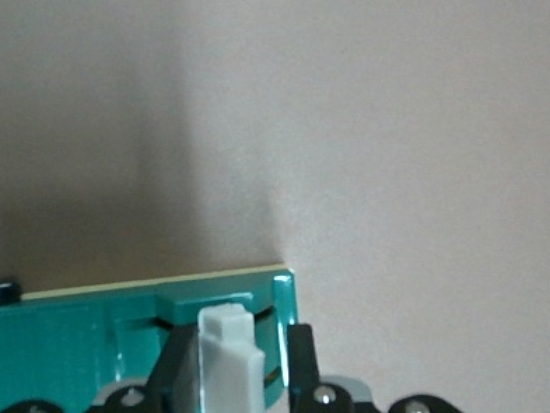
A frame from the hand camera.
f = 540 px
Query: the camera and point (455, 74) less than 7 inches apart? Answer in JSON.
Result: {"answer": false}
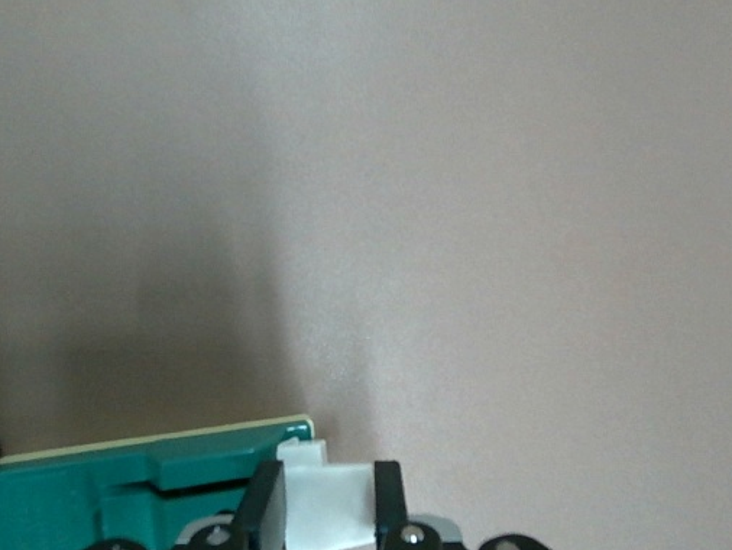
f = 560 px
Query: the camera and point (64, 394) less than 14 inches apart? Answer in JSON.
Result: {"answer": true}
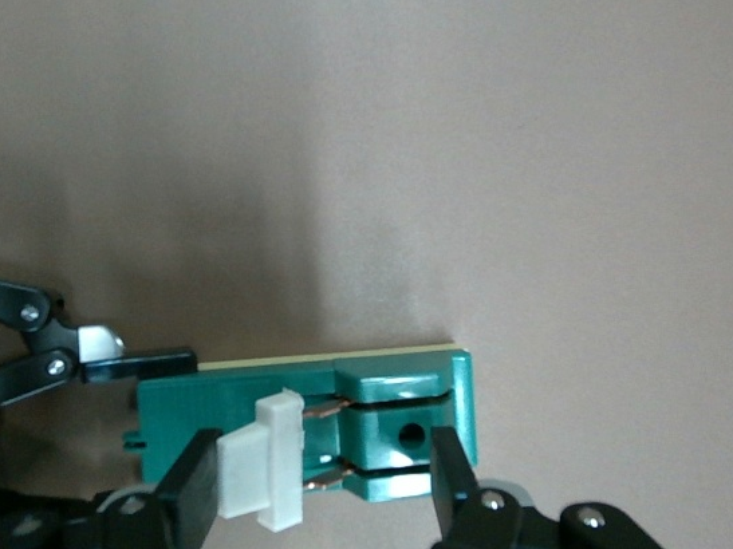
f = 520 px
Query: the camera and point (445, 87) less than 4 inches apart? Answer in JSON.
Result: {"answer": false}
